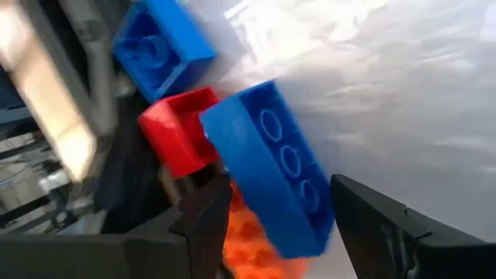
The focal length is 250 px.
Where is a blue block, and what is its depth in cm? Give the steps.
Position in the image: (250, 126)
Edges: (232, 96), (321, 252)
Span in the image = sqrt((321 - 232)^2 + (252 - 96)^2) = 180 px
True span: about 6.3 cm
Depth = focal length * true span / span in the image = 250 * 6.3 / 180 = 8.8 cm
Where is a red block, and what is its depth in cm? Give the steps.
Position in the image: (169, 121)
Edges: (171, 97), (205, 165)
Span in the image = sqrt((205 - 171)^2 + (165 - 97)^2) = 76 px
True span: about 3.0 cm
Depth = focal length * true span / span in the image = 250 * 3.0 / 76 = 9.9 cm
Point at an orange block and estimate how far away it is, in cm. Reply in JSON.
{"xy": [253, 262], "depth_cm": 11.9}
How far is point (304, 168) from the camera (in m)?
0.102
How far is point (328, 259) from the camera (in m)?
0.127
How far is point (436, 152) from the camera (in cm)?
8.6
